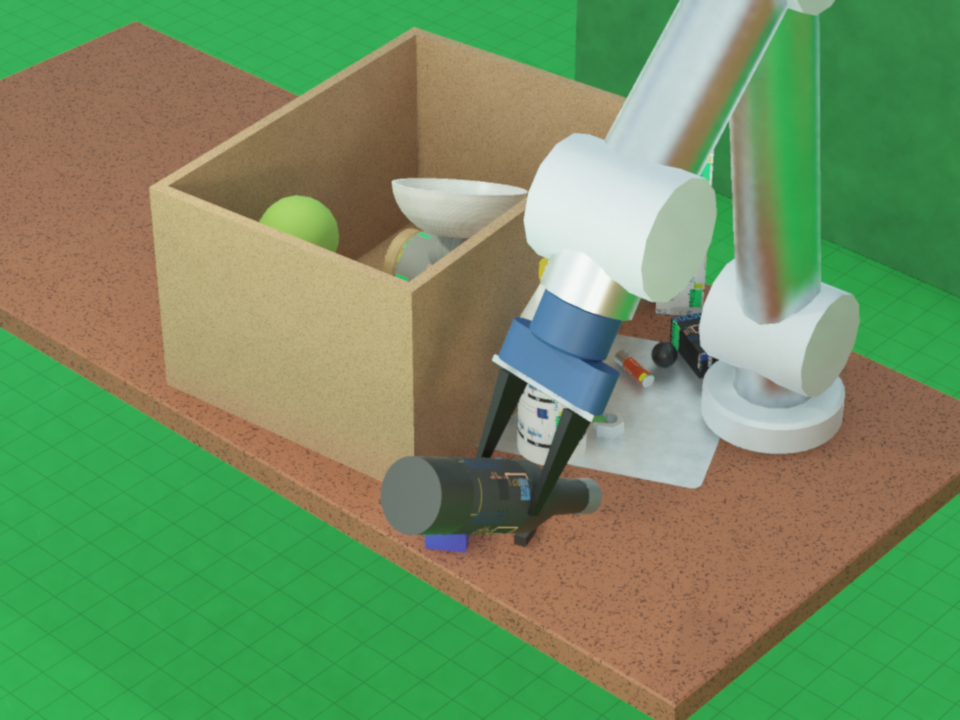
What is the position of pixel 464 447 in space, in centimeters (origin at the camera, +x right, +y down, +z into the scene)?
(-1.4, 8.1, 216.1)

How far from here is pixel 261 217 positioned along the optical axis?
2274 mm

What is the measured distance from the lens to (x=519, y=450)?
7.121ft

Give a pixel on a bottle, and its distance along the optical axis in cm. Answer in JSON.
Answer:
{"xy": [476, 496], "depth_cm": 178.7}

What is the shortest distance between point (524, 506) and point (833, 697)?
110.3 centimetres

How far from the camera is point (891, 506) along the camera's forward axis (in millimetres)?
2105

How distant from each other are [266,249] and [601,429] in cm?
36.1

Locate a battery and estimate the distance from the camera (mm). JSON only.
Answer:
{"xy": [634, 368], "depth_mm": 2260}

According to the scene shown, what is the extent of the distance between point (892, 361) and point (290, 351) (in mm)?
1503

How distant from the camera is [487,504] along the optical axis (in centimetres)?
179.8

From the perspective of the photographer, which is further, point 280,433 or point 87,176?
point 87,176

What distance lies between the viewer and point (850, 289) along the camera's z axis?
11.717 ft

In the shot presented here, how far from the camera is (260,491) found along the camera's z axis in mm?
3156

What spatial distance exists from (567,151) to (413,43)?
63.5 centimetres

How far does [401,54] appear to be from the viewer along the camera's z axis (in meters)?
2.38

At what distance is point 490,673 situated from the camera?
2859mm

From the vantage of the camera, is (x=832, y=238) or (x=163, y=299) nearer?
(x=163, y=299)

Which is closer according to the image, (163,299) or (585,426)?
(585,426)

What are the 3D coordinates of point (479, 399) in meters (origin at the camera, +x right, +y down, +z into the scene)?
(0.000, 0.036, 2.153)
